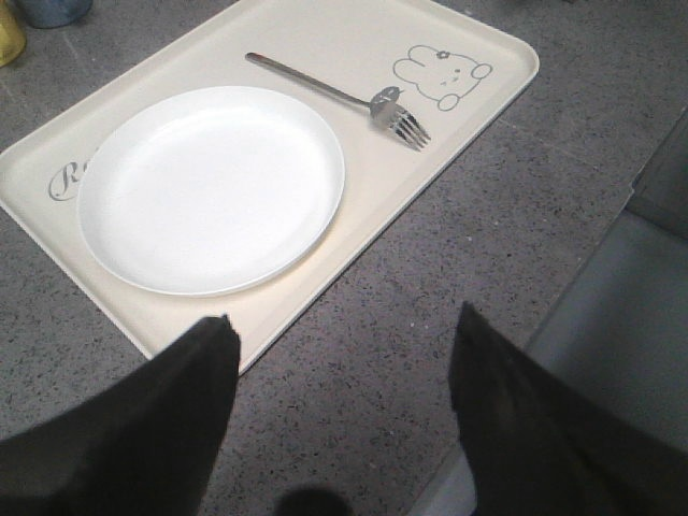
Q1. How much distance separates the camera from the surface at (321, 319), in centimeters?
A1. 33 centimeters.

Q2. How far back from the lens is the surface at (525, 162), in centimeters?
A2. 39 centimeters.

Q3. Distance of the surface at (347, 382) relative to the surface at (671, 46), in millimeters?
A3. 393 millimeters.

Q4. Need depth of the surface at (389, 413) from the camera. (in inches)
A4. 12 inches.

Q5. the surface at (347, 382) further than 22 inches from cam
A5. Nope.

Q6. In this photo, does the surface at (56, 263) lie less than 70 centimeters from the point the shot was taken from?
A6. Yep.

